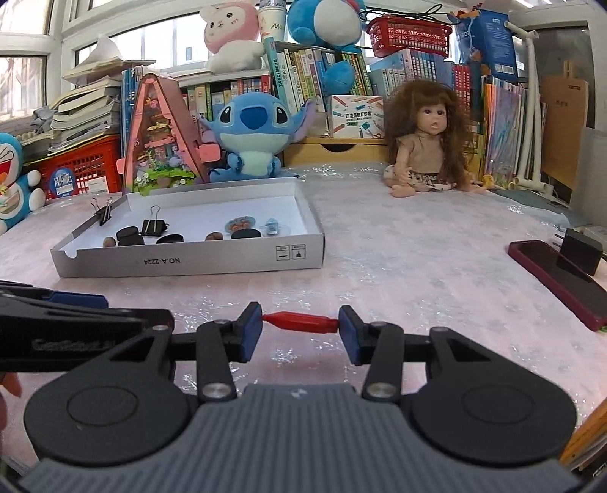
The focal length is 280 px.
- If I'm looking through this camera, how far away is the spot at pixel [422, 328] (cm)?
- ~18.7 cm.
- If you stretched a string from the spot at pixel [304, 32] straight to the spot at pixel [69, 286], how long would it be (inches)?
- ~25.4 in.
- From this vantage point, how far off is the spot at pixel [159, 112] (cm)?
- ~43.7 cm.
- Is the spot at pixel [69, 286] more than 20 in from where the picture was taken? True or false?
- False.
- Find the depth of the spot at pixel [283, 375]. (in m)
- ~0.157 m.
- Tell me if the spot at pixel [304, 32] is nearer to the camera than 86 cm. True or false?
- True.
